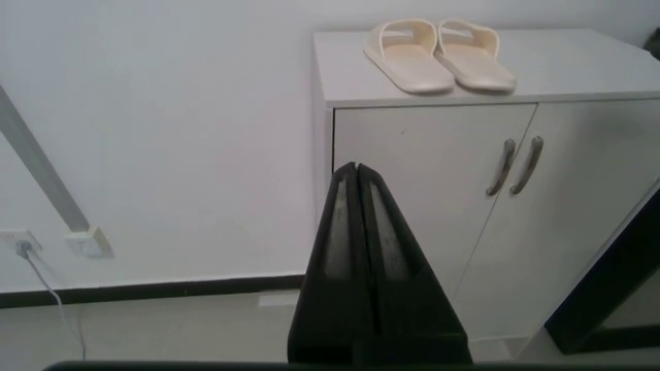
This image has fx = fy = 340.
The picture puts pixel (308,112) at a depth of 573 mm.
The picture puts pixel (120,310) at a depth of 805 mm.
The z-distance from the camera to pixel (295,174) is 648 mm.
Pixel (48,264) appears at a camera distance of 727 mm.
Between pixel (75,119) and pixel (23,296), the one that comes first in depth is pixel (75,119).
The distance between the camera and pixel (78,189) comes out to 618 mm.
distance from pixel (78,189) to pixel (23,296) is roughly 381 mm
